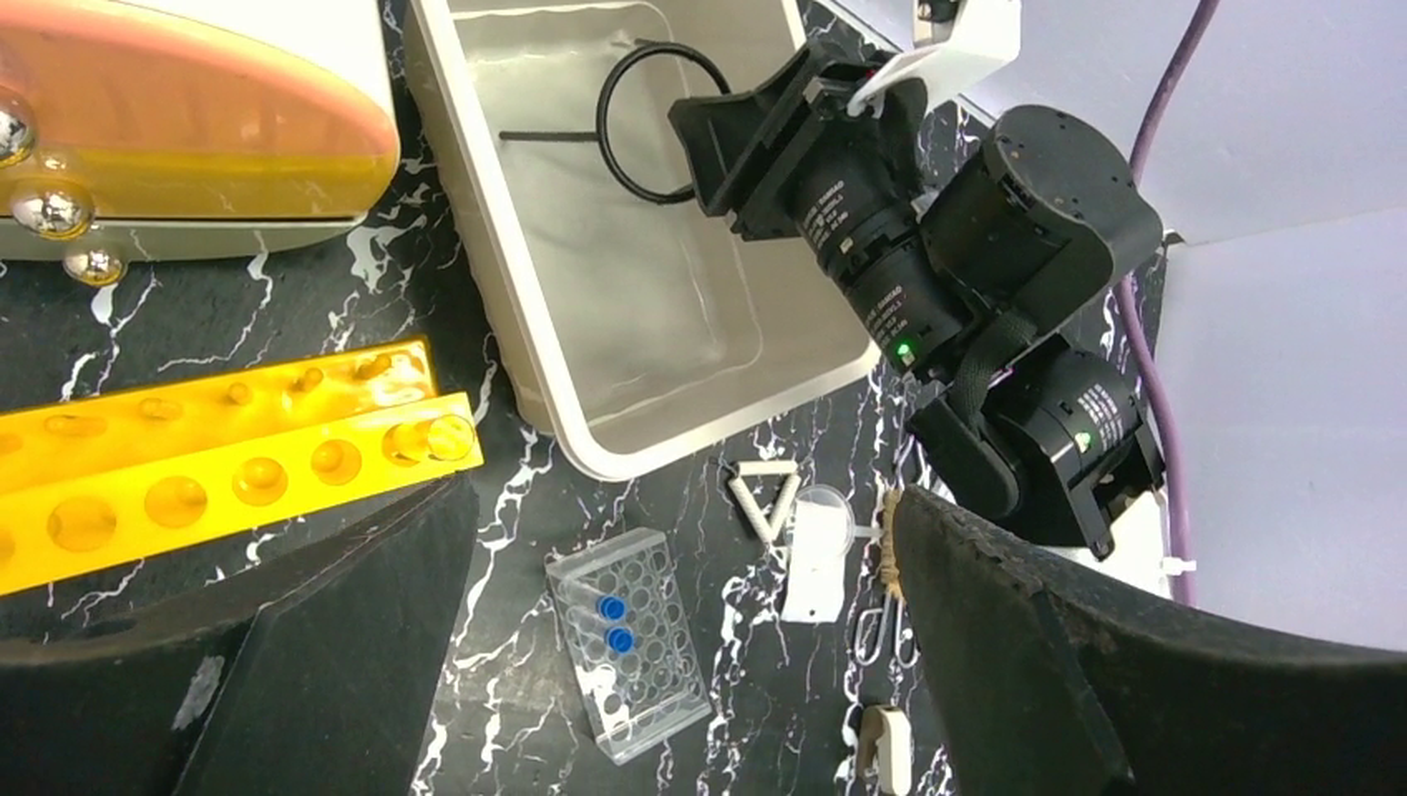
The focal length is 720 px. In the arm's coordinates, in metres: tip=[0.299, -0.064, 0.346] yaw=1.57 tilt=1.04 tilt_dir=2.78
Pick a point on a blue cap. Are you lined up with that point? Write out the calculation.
Blue cap: at (618, 637)
Where the gripper would land if lowered straight down: (403, 460)
Offset right in the image ≈ 0.103 m
Offset up in the image ≈ -0.099 m
Image right, in the arm's axes = (cos(yaw), sin(yaw)) = (cos(1.57), sin(1.57)) = (0.001, 1.000)
Image up, in the arm's axes = (-sin(yaw), cos(yaw)) = (-1.000, 0.001)
Move = offset right × image right + offset up × image up = 0.103 × (0.001, 1.000) + (-0.099) × (-1.000, 0.001) = (0.099, 0.103) m
New position = tip + move = (0.299, -0.064) + (0.099, 0.103) = (0.398, 0.039) m
Length of the move = √(0.099² + 0.103²) = 0.143 m
Lined up (within 0.02 m)? 0.143 ≥ 0.02, so no
